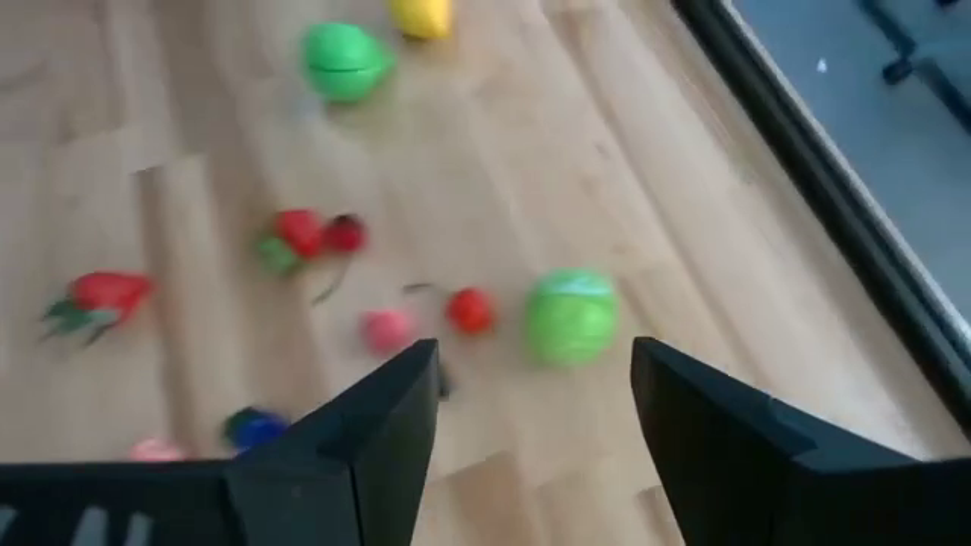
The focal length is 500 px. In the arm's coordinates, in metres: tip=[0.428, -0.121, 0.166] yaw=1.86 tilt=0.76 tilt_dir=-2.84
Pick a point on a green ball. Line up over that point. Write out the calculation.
Green ball: pixel (571, 308)
Where the gripper would land: (518, 434)
Offset right in the image ≈ 0.026 m
Offset up in the image ≈ 0.057 m
Image right, in the arm's axes = (cos(yaw), sin(yaw)) = (cos(1.86), sin(1.86)) = (-0.285, 0.958)
Image up, in the arm's axes = (-sin(yaw), cos(yaw)) = (-0.958, -0.285)
Move = offset right × image right + offset up × image up = 0.026 × (-0.285, 0.958) + 0.057 × (-0.958, -0.285) = (-0.062, 0.009) m
New position = tip + move = (0.428, -0.121) + (-0.062, 0.009) = (0.366, -0.112) m
Distance to move = √((-0.062)² + 0.009²) = 0.063 m
Already lined up (within 0.02 m)? 0.063 ≥ 0.02, so no
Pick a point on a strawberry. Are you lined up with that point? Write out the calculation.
Strawberry: pixel (106, 293)
Where the gripper would land: (518, 434)
Offset right in the image ≈ -0.225 m
Offset up in the image ≈ 0.069 m
Image right, in the arm's axes = (cos(yaw), sin(yaw)) = (cos(1.86), sin(1.86)) = (-0.285, 0.958)
Image up, in the arm's axes = (-sin(yaw), cos(yaw)) = (-0.958, -0.285)
Move = offset right × image right + offset up × image up = -0.225 × (-0.285, 0.958) + 0.069 × (-0.958, -0.285) = (-0.002, -0.235) m
New position = tip + move = (0.428, -0.121) + (-0.002, -0.235) = (0.426, -0.356) m
Distance to move = √((-0.002)² + (-0.235)²) = 0.235 m
Lined up (within 0.02 m)? 0.235 ≥ 0.02, so no
